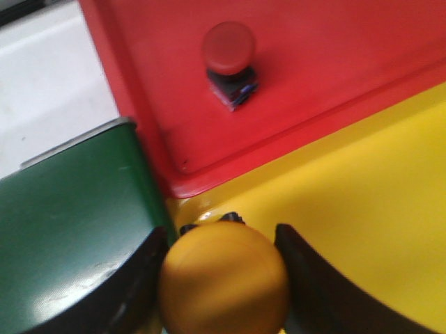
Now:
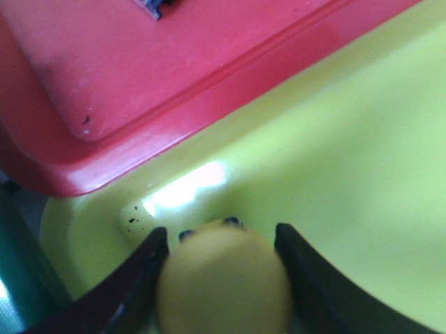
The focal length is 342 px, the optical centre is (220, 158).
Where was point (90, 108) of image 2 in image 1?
[188, 155]
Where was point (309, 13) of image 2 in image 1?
[315, 117]
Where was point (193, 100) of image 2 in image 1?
[252, 153]
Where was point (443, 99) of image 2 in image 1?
[389, 169]
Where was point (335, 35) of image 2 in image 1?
[327, 129]
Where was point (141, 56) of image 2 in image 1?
[220, 130]
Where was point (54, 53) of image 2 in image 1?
[172, 124]
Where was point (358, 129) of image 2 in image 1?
[340, 181]
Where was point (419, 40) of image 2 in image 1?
[375, 136]
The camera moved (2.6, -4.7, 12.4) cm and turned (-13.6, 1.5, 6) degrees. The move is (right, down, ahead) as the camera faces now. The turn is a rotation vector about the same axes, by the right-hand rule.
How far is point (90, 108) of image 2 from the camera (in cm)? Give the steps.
Match in image 1: (188, 155)
Lens distortion: small
Without the rotation = (188, 155) rotated by (13.6, -1.5, -6) degrees = (173, 76)
Shift in x = 173 − 90 = 83 px
Pixels from centre = 173 − 220 = -47 px
Depth = (focal length × move right − pixels from centre × move ahead) ÷ shift = (342 × 2.6 − (-47) × 12.4) ÷ 83 = (889.2 − (-582.8)) ÷ 83 = 1472 ÷ 83 = 17.7 cm
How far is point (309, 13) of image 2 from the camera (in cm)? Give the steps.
Match in image 1: (315, 117)
Lens distortion: small
Without the rotation = (315, 117) rotated by (13.6, -1.5, -6) degrees = (302, 21)
Shift in y = 21 − 13 = 8 px, too small to triangulate
Estimated depth ≈ 16.6 cm
